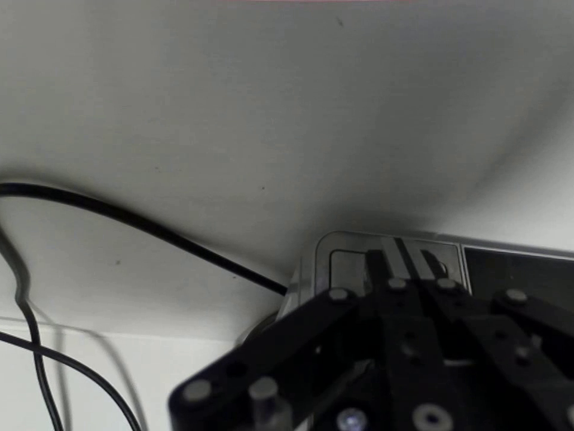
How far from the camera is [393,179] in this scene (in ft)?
0.612

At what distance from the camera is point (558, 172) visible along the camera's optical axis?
173 mm

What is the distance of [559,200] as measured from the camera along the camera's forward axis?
191mm

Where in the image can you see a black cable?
[147,224]

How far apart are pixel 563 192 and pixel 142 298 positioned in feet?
1.023

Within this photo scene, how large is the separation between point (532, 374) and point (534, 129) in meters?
0.108

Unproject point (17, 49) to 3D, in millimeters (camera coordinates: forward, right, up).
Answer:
(140, -87, 54)

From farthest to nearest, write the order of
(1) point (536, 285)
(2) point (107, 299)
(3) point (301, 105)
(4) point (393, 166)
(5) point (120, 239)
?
(2) point (107, 299), (5) point (120, 239), (1) point (536, 285), (4) point (393, 166), (3) point (301, 105)

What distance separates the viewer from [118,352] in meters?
0.446

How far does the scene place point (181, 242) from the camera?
9.79 inches

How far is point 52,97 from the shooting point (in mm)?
158

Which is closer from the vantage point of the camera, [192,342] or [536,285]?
[536,285]

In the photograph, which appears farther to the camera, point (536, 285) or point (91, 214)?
point (91, 214)

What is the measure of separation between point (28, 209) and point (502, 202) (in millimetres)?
249

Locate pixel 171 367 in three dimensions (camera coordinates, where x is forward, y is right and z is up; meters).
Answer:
(0.446, -0.122, -0.161)

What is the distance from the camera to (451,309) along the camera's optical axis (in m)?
0.113

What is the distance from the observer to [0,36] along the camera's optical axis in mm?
137

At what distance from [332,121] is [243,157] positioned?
45mm
